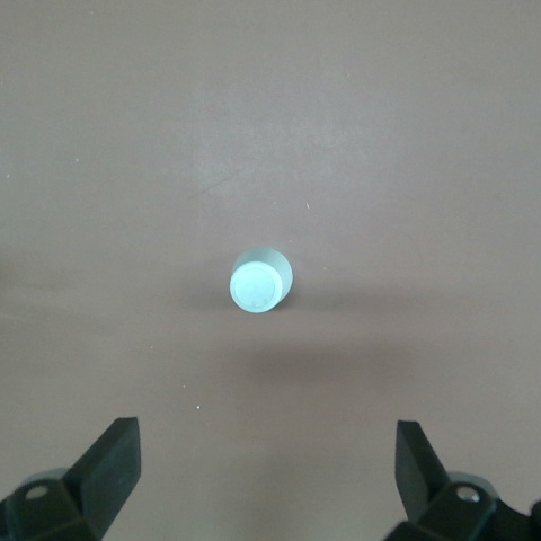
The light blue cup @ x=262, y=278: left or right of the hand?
left

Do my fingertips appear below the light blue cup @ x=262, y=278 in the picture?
yes

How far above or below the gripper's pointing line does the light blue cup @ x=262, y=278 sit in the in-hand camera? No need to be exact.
2cm up

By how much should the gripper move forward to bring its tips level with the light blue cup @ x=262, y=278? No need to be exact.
30cm

